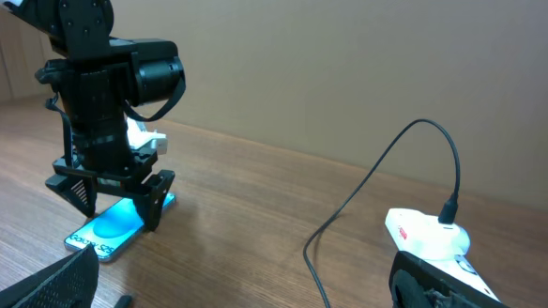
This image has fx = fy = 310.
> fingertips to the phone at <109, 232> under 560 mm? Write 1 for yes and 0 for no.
1
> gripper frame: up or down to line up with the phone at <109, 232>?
down
